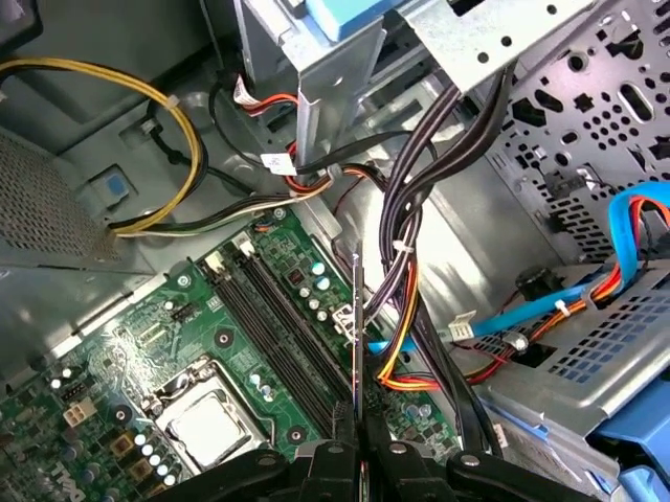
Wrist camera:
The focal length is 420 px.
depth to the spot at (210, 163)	274mm
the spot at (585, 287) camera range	209mm
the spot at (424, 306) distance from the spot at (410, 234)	39mm
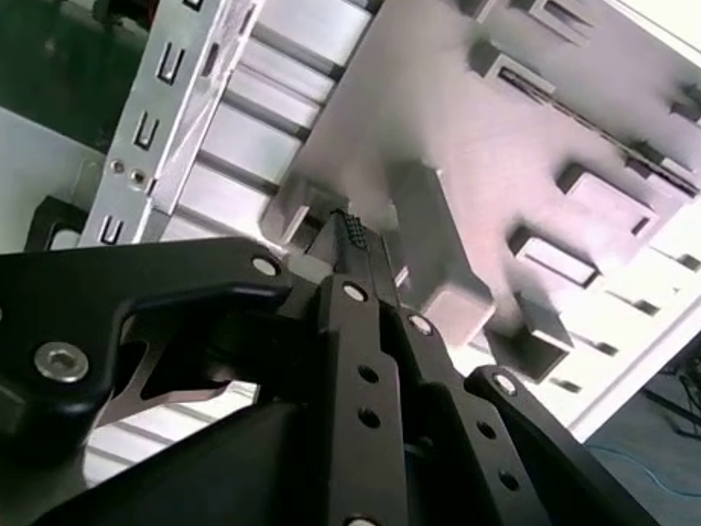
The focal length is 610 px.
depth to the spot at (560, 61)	333mm
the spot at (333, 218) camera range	162mm
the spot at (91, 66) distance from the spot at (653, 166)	286mm
